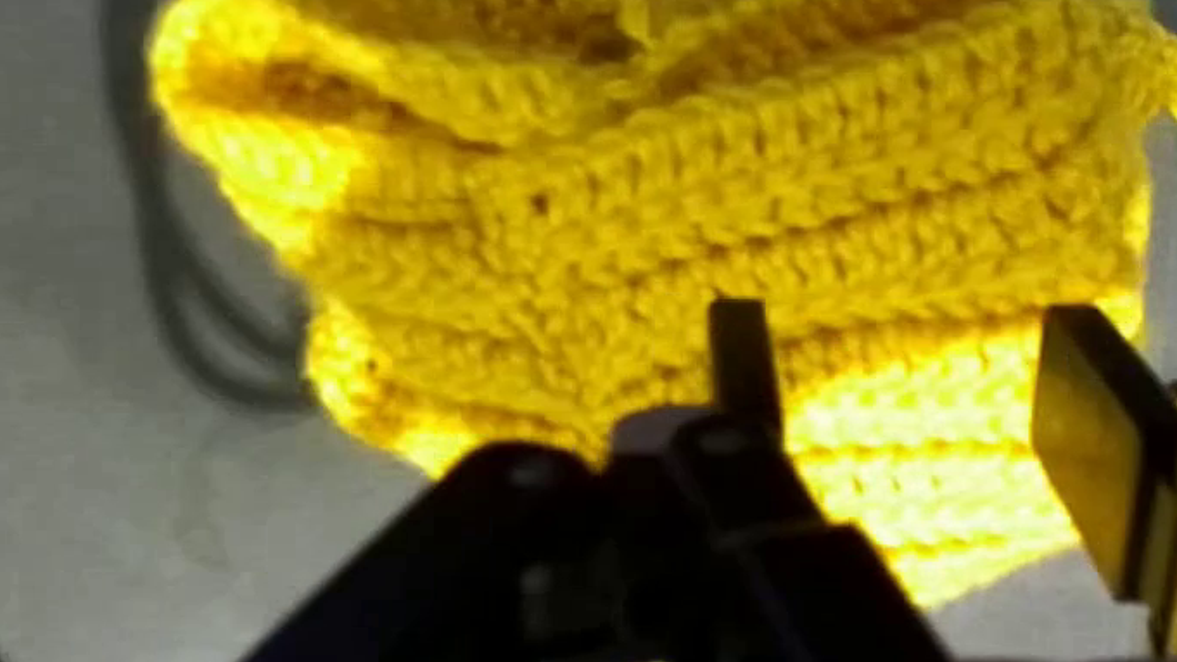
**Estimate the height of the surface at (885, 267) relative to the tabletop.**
87 mm

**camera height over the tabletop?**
269 mm

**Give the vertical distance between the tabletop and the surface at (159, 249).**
0 mm

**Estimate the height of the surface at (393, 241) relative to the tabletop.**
77 mm

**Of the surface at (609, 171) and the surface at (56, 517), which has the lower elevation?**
the surface at (56, 517)

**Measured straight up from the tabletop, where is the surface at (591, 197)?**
86 mm

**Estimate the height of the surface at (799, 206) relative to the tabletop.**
87 mm

